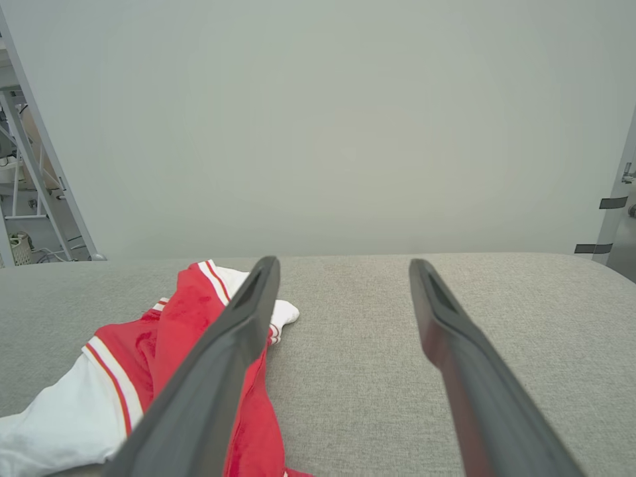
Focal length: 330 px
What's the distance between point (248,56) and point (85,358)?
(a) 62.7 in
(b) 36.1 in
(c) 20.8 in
c
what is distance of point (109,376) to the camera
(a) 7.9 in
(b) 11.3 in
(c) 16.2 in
b
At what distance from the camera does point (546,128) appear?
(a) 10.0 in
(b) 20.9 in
b
